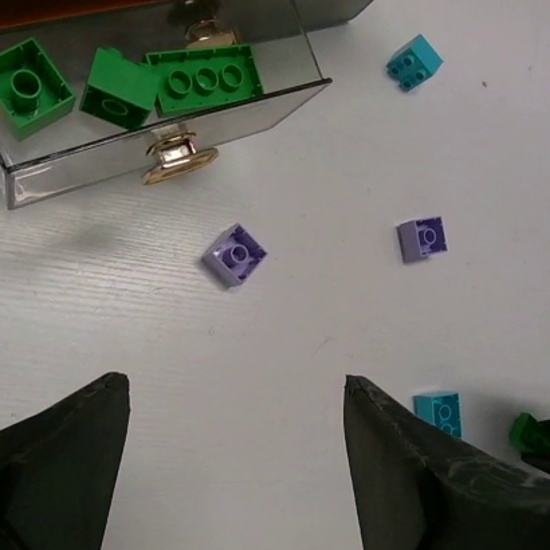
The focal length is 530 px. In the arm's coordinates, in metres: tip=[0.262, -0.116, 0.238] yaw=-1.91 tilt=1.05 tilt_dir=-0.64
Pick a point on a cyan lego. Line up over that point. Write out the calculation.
Cyan lego: pixel (416, 61)
Where the gripper would land: (92, 379)
Offset right in the image: about 0.250 m
Offset up in the image: about 0.268 m
Image right, in the arm's axes = (cos(yaw), sin(yaw)) = (cos(-1.91), sin(-1.91)) = (-0.333, -0.943)
Image up, in the arm's axes = (-sin(yaw), cos(yaw)) = (0.943, -0.333)
Move = offset right * image right + offset up * image up = 0.250 * (-0.333, -0.943) + 0.268 * (0.943, -0.333) = (0.169, -0.325) m
Target = tip + move = (0.262, -0.116) + (0.169, -0.325) = (0.431, -0.441) m
Distance to move = sqrt(0.169^2 + (-0.325)^2) = 0.366 m
Lined up already (within 0.02 m)? 0.366 >= 0.02, so no
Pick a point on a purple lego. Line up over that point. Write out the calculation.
Purple lego: pixel (234, 255)
Where the gripper would land: (92, 379)
Offset right in the image: about 0.096 m
Offset up in the image: about 0.091 m
Image right, in the arm's axes = (cos(yaw), sin(yaw)) = (cos(-1.91), sin(-1.91)) = (-0.333, -0.943)
Image up, in the arm's axes = (-sin(yaw), cos(yaw)) = (0.943, -0.333)
Move = offset right * image right + offset up * image up = 0.096 * (-0.333, -0.943) + 0.091 * (0.943, -0.333) = (0.054, -0.121) m
Target = tip + move = (0.262, -0.116) + (0.054, -0.121) = (0.316, -0.237) m
Distance to move = sqrt(0.054^2 + (-0.121)^2) = 0.133 m
Lined up already (within 0.02 m)? 0.133 >= 0.02, so no
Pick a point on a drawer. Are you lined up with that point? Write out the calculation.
Drawer: pixel (82, 150)
Where the gripper would land: (92, 379)
Offset right in the image: about -0.032 m
Offset up in the image: about 0.094 m
Image right, in the arm's axes = (cos(yaw), sin(yaw)) = (cos(-1.91), sin(-1.91)) = (-0.333, -0.943)
Image up, in the arm's axes = (-sin(yaw), cos(yaw)) = (0.943, -0.333)
Move = offset right * image right + offset up * image up = -0.032 * (-0.333, -0.943) + 0.094 * (0.943, -0.333) = (0.099, -0.001) m
Target = tip + move = (0.262, -0.116) + (0.099, -0.001) = (0.361, -0.117) m
Distance to move = sqrt(0.099^2 + (-0.001)^2) = 0.099 m
Lined up (within 0.02 m)? 0.099 >= 0.02, so no
